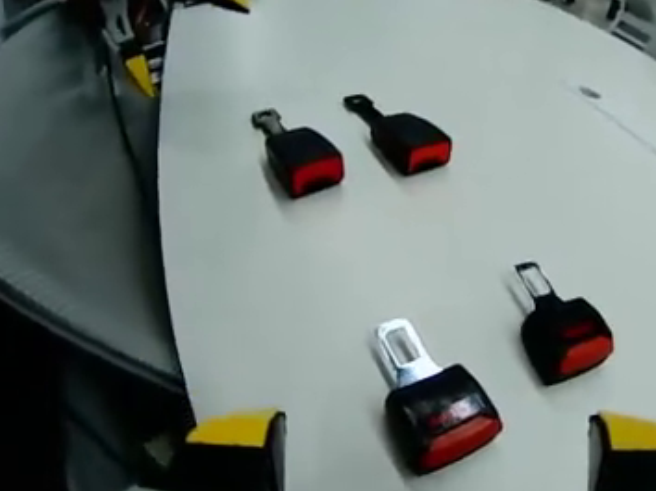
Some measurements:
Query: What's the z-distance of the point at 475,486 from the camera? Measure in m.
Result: Around 0.166 m.
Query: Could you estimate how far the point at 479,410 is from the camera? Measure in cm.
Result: Around 17.1 cm.
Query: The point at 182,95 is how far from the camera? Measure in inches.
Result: Around 18.4 in.
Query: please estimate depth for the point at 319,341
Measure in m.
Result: Around 0.231 m.
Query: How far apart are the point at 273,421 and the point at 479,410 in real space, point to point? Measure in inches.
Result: Around 4.7 in.
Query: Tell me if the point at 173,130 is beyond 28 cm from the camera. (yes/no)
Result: Yes.
